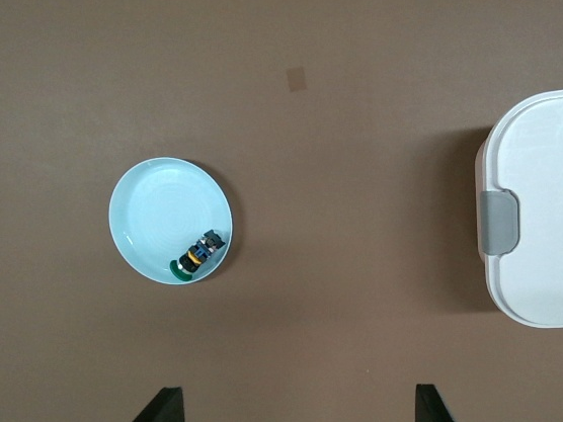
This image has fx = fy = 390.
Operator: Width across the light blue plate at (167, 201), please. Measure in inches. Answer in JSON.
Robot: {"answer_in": 7.3}
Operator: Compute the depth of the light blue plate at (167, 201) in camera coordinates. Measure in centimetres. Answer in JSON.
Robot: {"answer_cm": 57.3}
